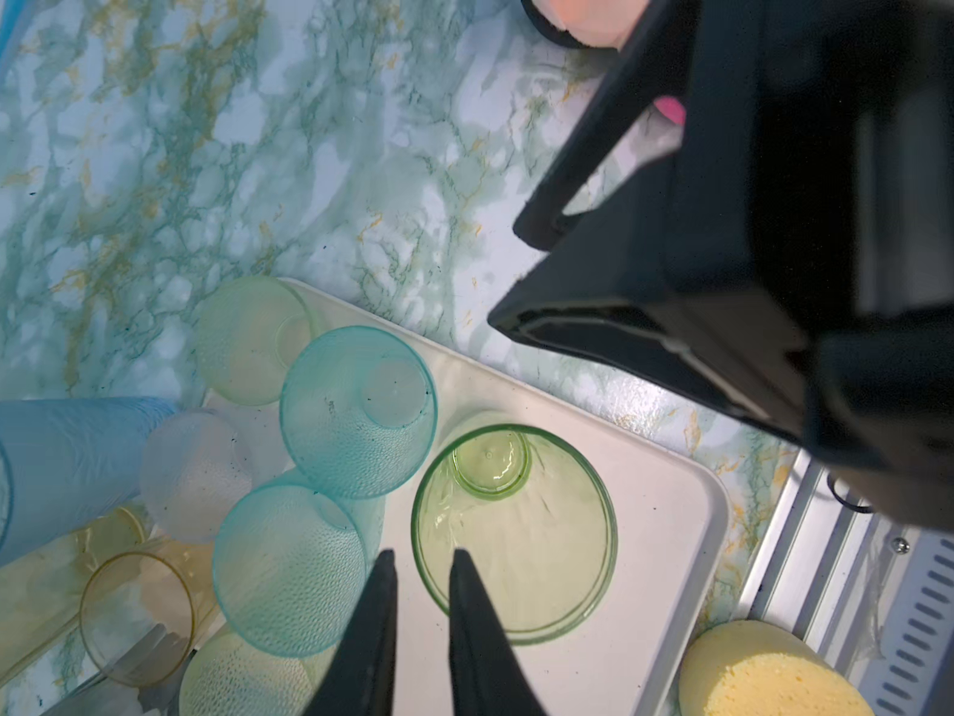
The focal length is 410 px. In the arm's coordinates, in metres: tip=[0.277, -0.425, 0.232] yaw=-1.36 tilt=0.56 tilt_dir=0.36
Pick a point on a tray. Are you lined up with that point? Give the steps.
Tray: at (598, 673)
Where the gripper would land: (432, 485)
Gap right in the picture ≈ 0.110 m
Gap up in the picture ≈ -0.156 m
Picture right, in the arm's axes = (cos(yaw), sin(yaw)) = (cos(-1.36), sin(-1.36)) = (0.209, -0.978)
Picture up, in the arm's axes = (-sin(yaw), cos(yaw)) = (0.978, 0.209)
Move = gap right × picture right + gap up × picture up = 0.110 × (0.209, -0.978) + (-0.156) × (0.978, 0.209) = (-0.130, -0.140) m
Goal = tip + move = (0.277, -0.425) + (-0.130, -0.140) = (0.147, -0.565) m
Distance to move = √((-0.130)² + (-0.140)²) = 0.191 m
Lined up (within 0.02 m)? 0.191 ≥ 0.02, so no
